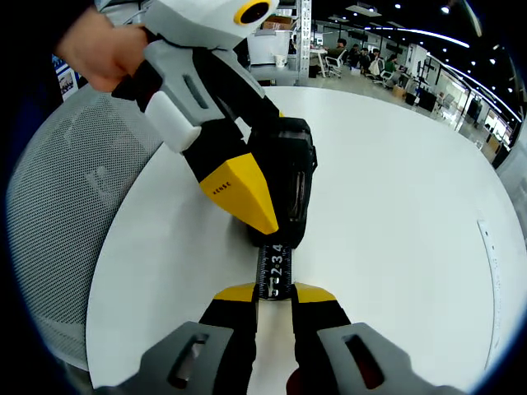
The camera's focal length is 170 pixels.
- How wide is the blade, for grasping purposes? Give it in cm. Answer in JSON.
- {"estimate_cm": 2.4}
